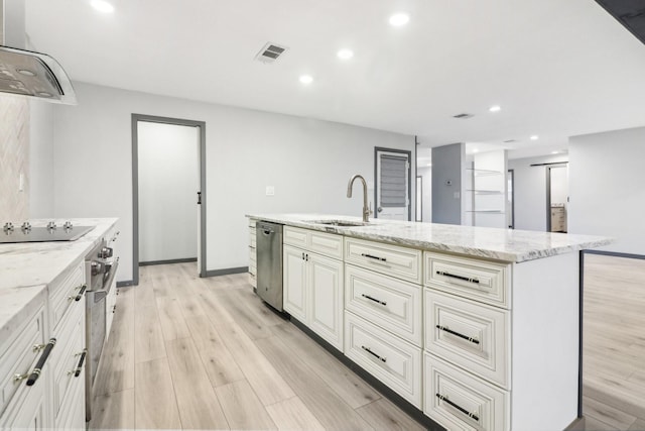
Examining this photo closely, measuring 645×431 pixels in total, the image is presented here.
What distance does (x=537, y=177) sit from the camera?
9102 mm

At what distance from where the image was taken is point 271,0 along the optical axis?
2.13 m

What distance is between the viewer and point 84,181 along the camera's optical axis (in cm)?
359

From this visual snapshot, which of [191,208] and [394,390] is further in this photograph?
[191,208]

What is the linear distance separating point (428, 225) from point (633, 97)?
412cm

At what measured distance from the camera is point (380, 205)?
6.22 metres

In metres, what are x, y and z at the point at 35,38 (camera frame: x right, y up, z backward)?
(-2.37, 1.46, -2.61)

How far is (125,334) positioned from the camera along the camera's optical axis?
2.46 metres

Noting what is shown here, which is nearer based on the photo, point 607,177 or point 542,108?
point 542,108

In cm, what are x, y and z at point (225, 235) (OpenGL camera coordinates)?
(-138, -29, -446)

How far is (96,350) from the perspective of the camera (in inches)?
59.4

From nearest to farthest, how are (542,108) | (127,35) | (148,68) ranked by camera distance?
(127,35)
(148,68)
(542,108)

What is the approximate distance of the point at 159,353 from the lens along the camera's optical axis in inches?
85.6

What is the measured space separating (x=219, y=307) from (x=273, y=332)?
2.83ft

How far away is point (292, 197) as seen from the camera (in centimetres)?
509

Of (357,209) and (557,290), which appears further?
(357,209)

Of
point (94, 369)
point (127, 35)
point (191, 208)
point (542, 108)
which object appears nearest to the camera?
point (94, 369)

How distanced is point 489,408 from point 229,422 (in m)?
1.14

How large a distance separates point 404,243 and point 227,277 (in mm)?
3392

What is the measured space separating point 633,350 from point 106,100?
17.8ft

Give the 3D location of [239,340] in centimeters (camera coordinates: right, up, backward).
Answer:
(-62, -94, -237)

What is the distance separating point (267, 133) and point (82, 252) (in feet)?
12.8

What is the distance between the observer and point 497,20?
2359 millimetres
